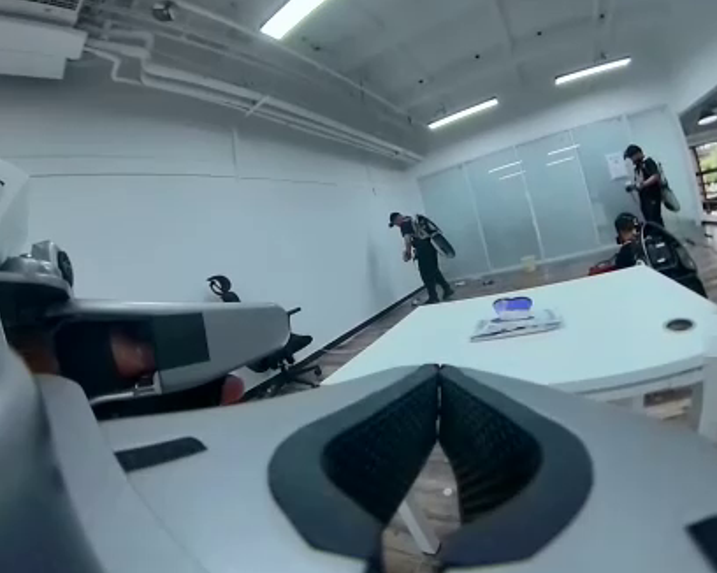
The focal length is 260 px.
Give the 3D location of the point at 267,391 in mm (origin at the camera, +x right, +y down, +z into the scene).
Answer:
(-844, 952, 2476)

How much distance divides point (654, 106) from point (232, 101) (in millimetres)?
6149

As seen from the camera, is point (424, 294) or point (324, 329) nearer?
point (324, 329)

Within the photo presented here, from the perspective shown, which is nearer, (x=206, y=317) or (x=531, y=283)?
(x=206, y=317)

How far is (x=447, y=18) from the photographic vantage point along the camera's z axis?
2.151 meters

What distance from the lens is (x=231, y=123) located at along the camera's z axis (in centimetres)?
262.0

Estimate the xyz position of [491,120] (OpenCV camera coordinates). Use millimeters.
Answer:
(2367, -3126, 3913)

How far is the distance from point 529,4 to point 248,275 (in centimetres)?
466.4

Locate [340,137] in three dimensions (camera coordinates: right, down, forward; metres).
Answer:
(-0.342, -2.027, 3.398)

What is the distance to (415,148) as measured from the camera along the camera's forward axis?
4.967 m

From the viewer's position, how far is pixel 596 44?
6.457 feet

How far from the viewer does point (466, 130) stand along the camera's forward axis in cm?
428.1

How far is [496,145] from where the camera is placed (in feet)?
13.046

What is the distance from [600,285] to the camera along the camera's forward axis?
1.889 ft

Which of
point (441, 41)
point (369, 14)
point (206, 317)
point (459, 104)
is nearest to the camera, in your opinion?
point (206, 317)

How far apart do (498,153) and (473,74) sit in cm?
154.4

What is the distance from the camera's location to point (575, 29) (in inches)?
72.46

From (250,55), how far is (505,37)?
11.234 feet

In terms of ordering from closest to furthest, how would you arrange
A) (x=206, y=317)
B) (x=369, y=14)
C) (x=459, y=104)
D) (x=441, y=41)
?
1. (x=206, y=317)
2. (x=369, y=14)
3. (x=441, y=41)
4. (x=459, y=104)

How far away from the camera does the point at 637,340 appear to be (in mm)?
309

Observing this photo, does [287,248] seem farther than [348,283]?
No

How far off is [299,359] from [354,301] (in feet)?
3.599

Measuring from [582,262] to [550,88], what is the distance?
3255mm
